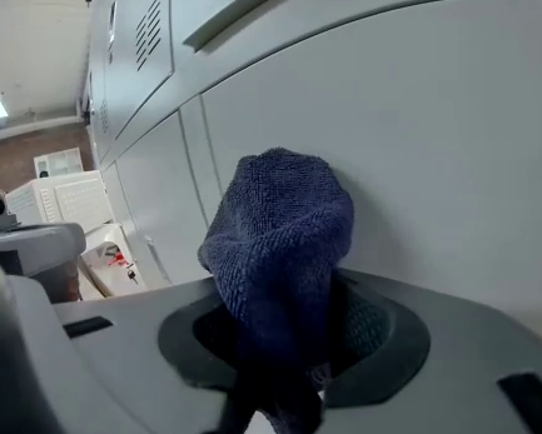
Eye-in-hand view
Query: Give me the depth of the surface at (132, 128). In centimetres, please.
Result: 20 cm from the camera.
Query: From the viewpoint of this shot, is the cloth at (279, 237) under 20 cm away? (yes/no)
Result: yes
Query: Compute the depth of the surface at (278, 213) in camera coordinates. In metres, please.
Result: It's about 0.08 m away.
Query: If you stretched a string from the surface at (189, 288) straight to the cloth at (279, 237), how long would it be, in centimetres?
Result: That's roughly 5 cm.
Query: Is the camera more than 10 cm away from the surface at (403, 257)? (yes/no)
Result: no
